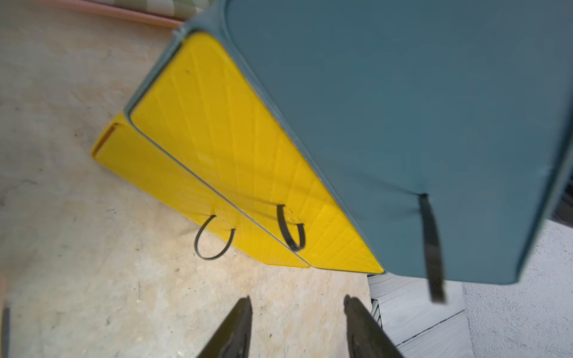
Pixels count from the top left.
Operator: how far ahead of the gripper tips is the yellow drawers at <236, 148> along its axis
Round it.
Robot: around 3 centimeters
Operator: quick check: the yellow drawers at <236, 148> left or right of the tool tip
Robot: left
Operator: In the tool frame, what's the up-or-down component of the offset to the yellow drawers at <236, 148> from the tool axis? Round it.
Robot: up by 6 centimeters
